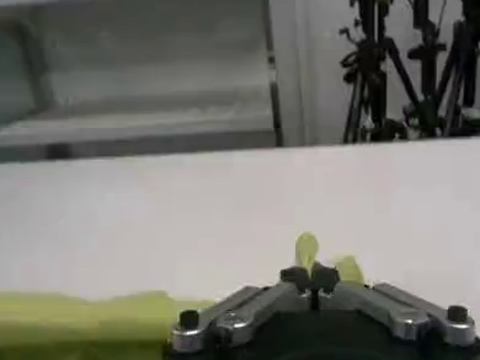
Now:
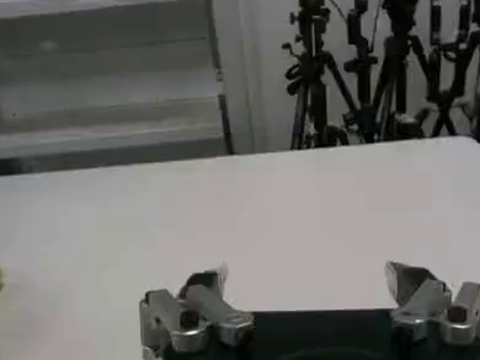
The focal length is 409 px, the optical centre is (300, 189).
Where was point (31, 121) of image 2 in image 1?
[83, 106]
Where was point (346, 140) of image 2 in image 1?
[405, 135]
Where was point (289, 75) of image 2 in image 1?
[346, 63]
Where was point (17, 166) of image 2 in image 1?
[69, 151]
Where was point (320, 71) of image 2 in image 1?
[380, 59]
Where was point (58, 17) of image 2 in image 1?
[112, 2]
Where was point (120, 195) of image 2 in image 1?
[159, 188]
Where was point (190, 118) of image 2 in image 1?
[239, 107]
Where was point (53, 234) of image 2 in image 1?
[82, 229]
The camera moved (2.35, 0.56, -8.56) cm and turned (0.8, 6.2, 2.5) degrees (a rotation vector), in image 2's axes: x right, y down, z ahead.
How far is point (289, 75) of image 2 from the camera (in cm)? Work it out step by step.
In image 1: (346, 63)
Lens distortion: small
Corrected for the turn = (346, 63) rotated by (-0.8, -6.2, -2.5) degrees = (296, 69)
Shift in x = 296 - 289 = 7 px, too small to triangulate
Depth by eye ≈ 136.3 cm
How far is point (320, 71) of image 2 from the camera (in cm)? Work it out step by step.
In image 1: (380, 59)
Lens distortion: small
Corrected for the turn = (380, 59) rotated by (-0.8, -6.2, -2.5) degrees = (329, 65)
Shift in x = 329 - 320 = 9 px, too small to triangulate
Depth by eye ≈ 110.4 cm
